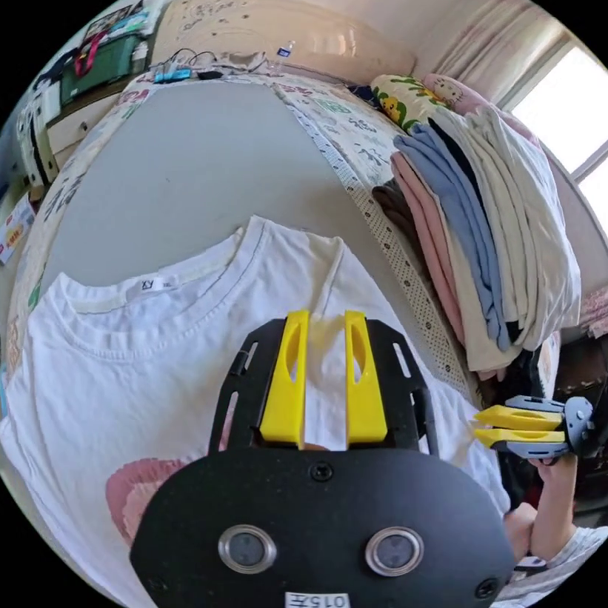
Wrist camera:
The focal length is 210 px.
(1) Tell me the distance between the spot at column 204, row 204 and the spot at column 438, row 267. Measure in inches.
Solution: 13.4 inches.
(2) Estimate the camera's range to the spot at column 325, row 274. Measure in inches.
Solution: 9.0 inches.
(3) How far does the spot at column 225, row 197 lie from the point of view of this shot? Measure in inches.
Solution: 9.8 inches.
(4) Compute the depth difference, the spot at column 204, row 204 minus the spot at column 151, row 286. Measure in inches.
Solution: 2.6 inches.
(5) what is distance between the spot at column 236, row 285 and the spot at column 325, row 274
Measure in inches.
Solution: 3.8 inches.
